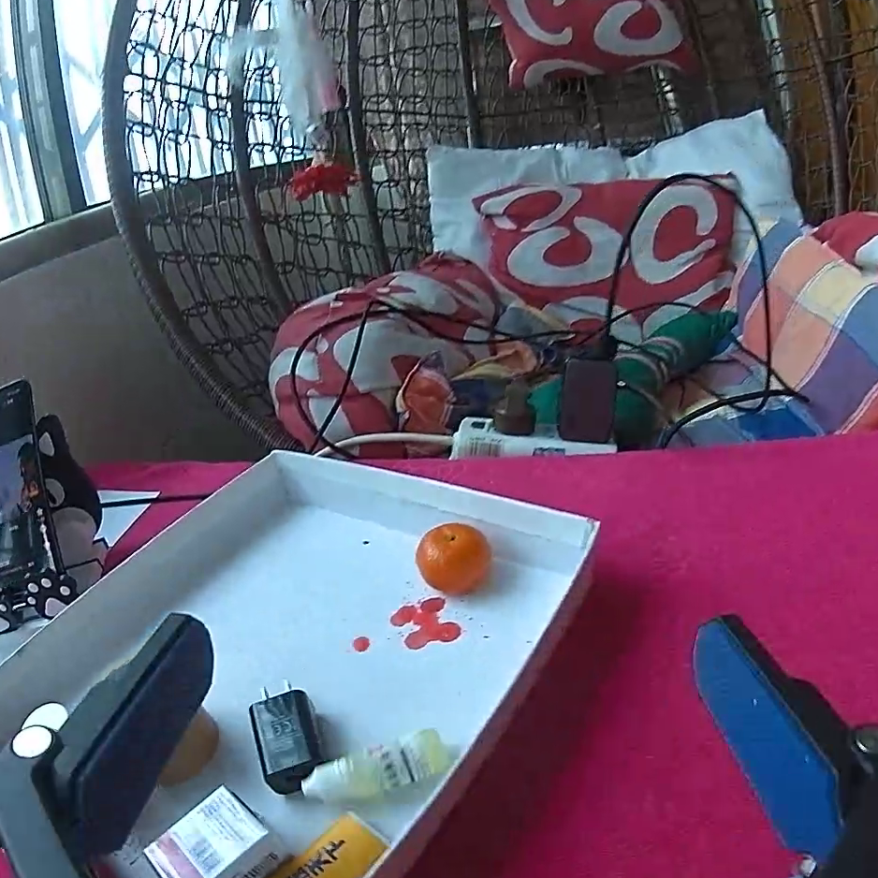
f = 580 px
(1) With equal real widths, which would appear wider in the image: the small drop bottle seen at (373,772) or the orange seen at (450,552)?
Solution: The small drop bottle
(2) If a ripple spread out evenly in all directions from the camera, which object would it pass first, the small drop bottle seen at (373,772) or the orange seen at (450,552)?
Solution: The small drop bottle
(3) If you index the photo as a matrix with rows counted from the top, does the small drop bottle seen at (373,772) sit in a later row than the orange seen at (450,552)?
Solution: Yes
